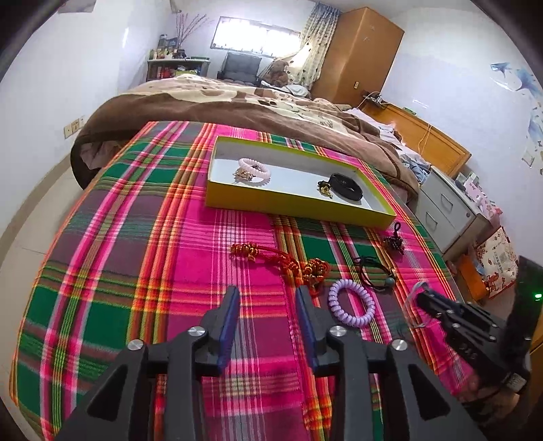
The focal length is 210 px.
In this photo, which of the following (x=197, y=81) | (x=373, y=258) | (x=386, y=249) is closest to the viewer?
(x=373, y=258)

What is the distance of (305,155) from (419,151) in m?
1.58

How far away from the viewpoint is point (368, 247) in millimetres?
260

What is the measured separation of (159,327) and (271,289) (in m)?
0.10

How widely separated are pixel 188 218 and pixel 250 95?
44.49 inches

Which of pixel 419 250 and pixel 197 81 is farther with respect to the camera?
pixel 197 81

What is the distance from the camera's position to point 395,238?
10.26 inches

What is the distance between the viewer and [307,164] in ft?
1.18

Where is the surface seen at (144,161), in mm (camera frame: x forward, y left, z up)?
(255, 186, 112)

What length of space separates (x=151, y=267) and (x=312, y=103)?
1.55 metres

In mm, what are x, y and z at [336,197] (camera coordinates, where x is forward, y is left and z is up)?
(318, -107, 63)

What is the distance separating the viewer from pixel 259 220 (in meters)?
0.23

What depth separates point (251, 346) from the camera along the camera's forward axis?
13.7 centimetres

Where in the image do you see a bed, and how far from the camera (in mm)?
[238,105], 764 mm

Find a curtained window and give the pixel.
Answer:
(255, 34)

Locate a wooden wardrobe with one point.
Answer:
(360, 54)

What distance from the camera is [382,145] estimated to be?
3.758ft

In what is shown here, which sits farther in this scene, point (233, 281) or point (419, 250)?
point (419, 250)

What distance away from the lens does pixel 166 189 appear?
22.8 centimetres

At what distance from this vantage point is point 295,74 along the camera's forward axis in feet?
7.14
